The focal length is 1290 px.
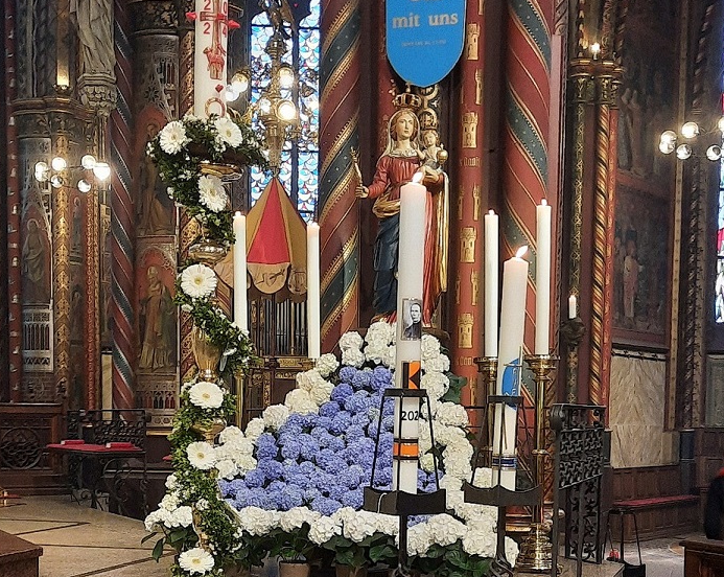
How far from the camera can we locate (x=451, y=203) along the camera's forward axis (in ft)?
25.8

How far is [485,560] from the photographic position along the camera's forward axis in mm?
5247

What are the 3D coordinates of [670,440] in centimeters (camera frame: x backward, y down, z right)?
(-1812, 210, 425)

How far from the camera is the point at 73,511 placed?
29.8 feet

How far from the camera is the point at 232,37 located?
60.8 ft

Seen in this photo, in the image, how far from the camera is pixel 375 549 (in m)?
5.29

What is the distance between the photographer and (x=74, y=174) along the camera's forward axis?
1652 cm

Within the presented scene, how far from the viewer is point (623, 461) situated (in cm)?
1704

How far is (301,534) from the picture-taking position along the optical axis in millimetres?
5448

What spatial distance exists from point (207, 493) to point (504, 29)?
16.1ft

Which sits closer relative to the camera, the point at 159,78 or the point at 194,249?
the point at 194,249

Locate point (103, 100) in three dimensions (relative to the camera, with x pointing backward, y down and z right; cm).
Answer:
(-1448, -212, -291)

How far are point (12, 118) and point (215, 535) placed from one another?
561 inches

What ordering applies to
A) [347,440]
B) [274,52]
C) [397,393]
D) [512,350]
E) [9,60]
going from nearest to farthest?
[397,393] < [512,350] < [347,440] < [274,52] < [9,60]

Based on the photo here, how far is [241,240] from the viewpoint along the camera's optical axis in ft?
16.5

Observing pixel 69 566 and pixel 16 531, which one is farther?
pixel 16 531

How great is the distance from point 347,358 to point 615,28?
11622 mm

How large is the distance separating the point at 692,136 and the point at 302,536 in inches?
439

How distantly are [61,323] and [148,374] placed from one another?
86.4 inches

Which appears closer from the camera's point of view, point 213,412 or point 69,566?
point 213,412

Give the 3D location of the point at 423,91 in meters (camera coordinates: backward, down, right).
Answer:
(-7.84, -1.19, 0.37)

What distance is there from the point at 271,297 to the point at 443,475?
26.5 ft

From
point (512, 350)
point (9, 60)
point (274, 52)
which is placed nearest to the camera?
point (512, 350)
